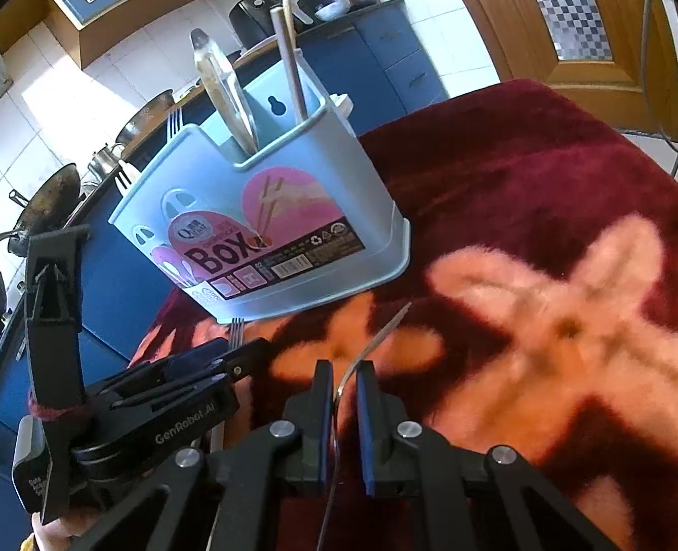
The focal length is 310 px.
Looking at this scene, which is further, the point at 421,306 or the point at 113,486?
the point at 421,306

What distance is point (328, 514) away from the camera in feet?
0.330

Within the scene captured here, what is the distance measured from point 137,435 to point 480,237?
200 mm

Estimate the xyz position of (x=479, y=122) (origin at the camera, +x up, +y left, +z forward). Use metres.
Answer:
(0.159, -0.143, 0.268)

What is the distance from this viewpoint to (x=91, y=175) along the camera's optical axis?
0.798 m

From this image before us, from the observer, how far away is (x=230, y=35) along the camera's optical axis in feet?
3.415

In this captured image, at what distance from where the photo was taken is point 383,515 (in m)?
0.090

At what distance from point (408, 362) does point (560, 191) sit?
0.145 meters

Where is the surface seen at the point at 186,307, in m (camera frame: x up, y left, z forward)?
(-0.037, 0.185, 0.344)

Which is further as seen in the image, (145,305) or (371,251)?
(145,305)

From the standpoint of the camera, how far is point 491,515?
0.161 ft

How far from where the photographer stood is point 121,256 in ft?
1.854

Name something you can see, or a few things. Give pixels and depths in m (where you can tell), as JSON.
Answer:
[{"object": "transparent-handled utensil", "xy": [224, 87]}, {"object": "dark red floral cloth", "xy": [568, 324], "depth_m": 0.103}]

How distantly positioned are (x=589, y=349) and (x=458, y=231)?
0.112m

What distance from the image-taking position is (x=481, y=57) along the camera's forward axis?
1.033 metres

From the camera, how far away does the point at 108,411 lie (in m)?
0.102

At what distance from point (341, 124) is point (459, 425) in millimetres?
164

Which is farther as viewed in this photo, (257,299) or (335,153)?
(257,299)
